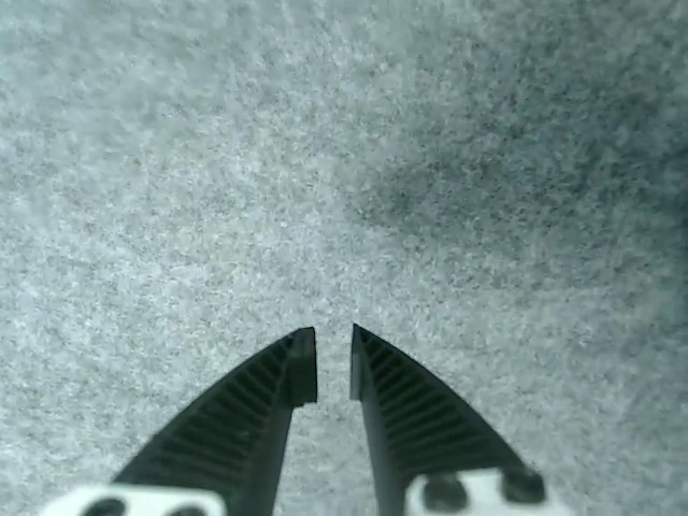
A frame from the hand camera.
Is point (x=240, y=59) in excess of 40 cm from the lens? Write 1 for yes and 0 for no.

0

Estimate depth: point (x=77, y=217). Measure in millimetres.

175 mm.

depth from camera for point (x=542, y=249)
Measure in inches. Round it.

7 in.

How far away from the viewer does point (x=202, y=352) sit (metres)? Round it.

0.19 m.

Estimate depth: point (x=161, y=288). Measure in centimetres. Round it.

18 cm.

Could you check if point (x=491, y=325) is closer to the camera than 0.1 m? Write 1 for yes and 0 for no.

0

